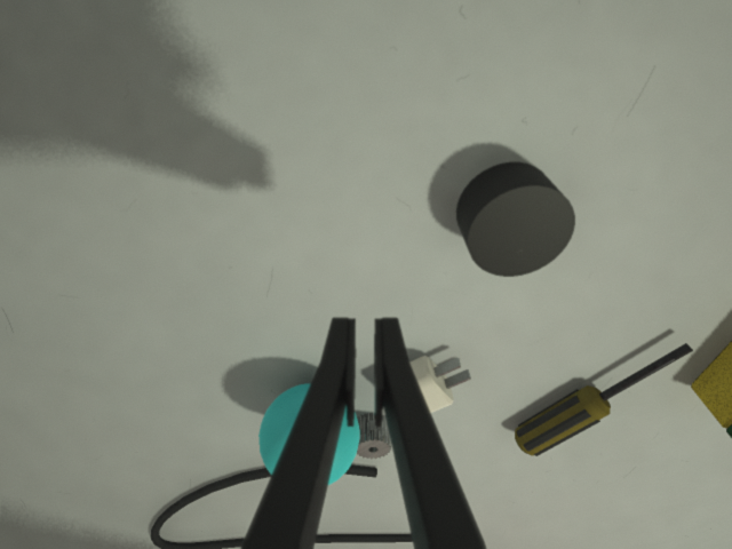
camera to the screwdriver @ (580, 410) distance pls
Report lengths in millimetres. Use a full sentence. From where the picture was taken, the screwdriver @ (580, 410) is about 252 millimetres away.
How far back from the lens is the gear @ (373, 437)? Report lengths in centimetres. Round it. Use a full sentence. The camera sees the gear @ (373, 437) at a depth of 26 centimetres.
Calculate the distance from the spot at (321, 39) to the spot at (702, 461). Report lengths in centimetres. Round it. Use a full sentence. In the real scene, the spot at (321, 39) and the spot at (702, 461) are separated by 41 centimetres, point to point.
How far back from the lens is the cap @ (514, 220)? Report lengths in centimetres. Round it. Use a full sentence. In camera coordinates, the cap @ (514, 220) has a depth of 16 centimetres.
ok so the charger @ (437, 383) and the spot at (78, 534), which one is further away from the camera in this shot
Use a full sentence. As for the charger @ (437, 383) and the spot at (78, 534), the farther away is the spot at (78, 534).
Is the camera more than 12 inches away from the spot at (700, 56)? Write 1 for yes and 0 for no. 0
